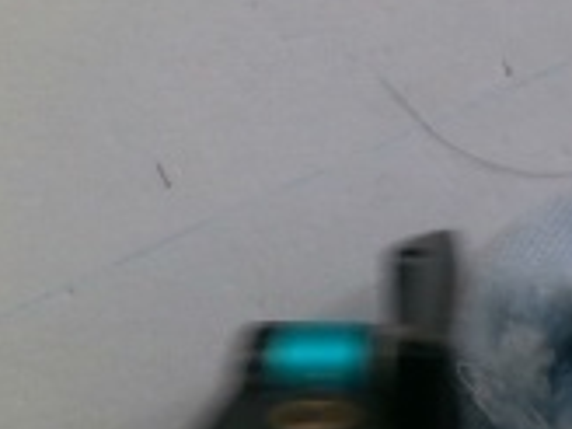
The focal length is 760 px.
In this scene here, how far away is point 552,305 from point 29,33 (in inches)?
4.36

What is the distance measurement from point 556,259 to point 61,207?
0.08 m

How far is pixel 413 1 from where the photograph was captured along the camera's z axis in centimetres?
15.5

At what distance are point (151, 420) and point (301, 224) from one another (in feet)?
0.12

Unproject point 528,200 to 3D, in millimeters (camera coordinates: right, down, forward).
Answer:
(41, -3, 123)

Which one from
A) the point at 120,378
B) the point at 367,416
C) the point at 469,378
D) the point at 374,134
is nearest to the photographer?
the point at 367,416

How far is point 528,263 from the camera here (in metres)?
0.10

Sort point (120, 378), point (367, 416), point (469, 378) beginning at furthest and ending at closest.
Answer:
point (120, 378) → point (469, 378) → point (367, 416)

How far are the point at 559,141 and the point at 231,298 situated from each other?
64 millimetres

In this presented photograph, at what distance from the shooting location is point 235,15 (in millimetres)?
155

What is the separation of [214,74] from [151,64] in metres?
0.01

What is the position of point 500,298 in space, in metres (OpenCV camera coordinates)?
(0.028, 0.011, 0.097)

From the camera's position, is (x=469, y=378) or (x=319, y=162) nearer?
(x=469, y=378)

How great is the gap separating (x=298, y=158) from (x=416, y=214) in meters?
0.02

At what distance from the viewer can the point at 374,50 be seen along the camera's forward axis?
0.485 ft

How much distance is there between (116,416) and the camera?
4.35 inches

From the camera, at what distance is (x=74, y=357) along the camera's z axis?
0.12m

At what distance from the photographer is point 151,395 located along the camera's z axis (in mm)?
112

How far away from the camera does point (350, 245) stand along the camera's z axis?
0.12 metres

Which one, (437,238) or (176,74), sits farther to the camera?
(176,74)

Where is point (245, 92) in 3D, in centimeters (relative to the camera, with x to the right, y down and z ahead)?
(-0.6, -2.2, 14.3)

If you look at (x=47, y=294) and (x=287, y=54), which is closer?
(x=47, y=294)

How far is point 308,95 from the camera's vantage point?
142 mm
